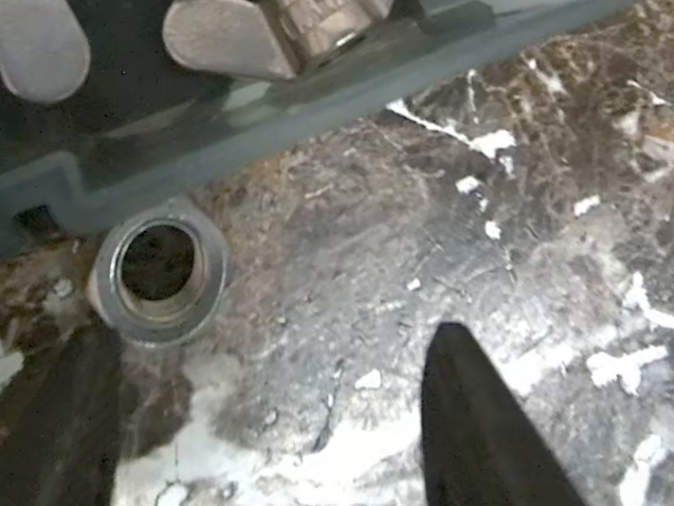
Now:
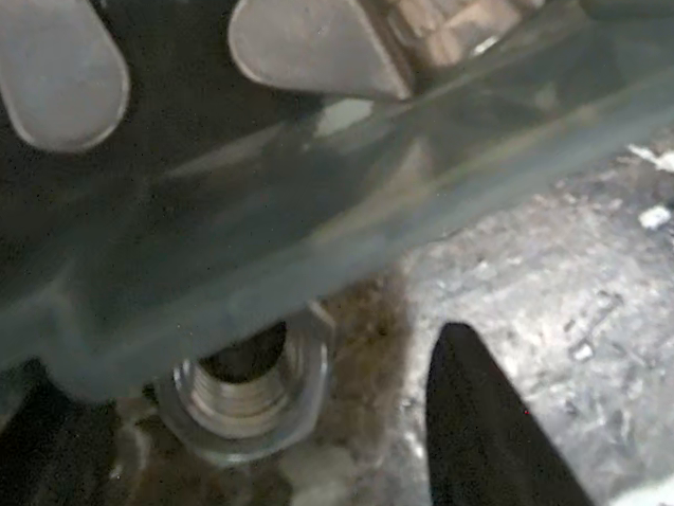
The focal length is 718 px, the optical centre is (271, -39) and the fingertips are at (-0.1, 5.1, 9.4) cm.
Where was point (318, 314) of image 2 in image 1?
[219, 240]
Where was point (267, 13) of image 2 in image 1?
[193, 14]
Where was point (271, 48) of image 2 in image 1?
[194, 39]
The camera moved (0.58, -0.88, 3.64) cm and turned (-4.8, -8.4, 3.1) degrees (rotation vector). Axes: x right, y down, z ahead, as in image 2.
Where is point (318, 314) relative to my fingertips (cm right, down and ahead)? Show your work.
Match in image 1: (219, 240)
Lens distortion: small
Corrected for the turn = (219, 240) rotated by (4.8, 8.4, -3.1) degrees = (338, 173)
Shift in y = 173 − 314 = -141 px
Pixels from centre = 173 − (-39) = 212 px
Depth = (focal length × move down − pixels from centre × move ahead) / shift = (718 × (-0.88) − 212 × 3.64) / (-141) = (-631.84 − 771.68) / (-141) = -1403.52 / (-141) = 10.0 cm
Right of the camera ≈ 0.6 cm
Down from the camera ≈ 4.6 cm
Offset = (right, down, depth) − fingertips = (0.6, 4.6, 10.0) − (-0.1, 5.1, 9.4) = (0.7, -0.5, 0.6) cm
Would the fingertips close on that exact spot? maybe
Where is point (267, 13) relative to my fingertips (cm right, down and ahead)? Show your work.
Match in image 1: (193, 14)
Lens distortion: small
Corrected for the turn = (193, 14) rotated by (4.8, 8.4, -3.1) degrees = (300, -45)
Shift in y = -45 − 13 = -58 px
Pixels from centre = -45 − (-39) = -6 px
Depth = (focal length × move down − pixels from centre × move ahead) / shift = (718 × (-0.88) − (-6) × 3.64) / (-58) = (-631.84 − (-21.84)) / (-58) = -610 / (-58) = 10.5 cm
Right of the camera = (x − centre x) × depth / focal length = (267 − 271) × 10.5 / 718 = -0.1 cm
Down from the camera = (y − centre y) × depth / focal length = (13 − (-39)) × 10.5 / 718 = 0.8 cm
Offset = (right, down, depth) − fingertips = (-0.1, 0.8, 10.5) − (-0.1, 5.1, 9.4) = (0.0, -4.3, 1.1) cm
Would the fingertips close on that exact spot? no
